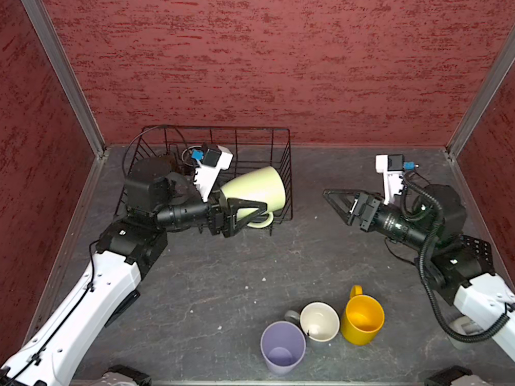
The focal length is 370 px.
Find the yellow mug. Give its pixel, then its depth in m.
(362, 318), 0.864 m
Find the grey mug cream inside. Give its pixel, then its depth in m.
(321, 320), 0.859 m
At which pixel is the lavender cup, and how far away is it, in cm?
(282, 346), 83.1 cm
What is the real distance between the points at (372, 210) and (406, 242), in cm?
7.9
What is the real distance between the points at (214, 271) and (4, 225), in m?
0.484
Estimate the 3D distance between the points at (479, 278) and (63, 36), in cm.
107.8
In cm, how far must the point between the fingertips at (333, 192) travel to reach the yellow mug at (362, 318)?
34.1
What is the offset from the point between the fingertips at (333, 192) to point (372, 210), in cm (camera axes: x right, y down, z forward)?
5.1, 3.0, -8.8
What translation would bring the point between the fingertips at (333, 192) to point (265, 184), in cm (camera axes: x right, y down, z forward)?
-13.3, -1.5, -6.2
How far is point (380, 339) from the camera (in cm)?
85.1
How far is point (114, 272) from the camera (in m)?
0.503
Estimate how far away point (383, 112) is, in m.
1.164
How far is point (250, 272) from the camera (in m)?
0.955
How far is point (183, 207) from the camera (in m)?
0.609
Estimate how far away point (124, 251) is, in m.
0.527
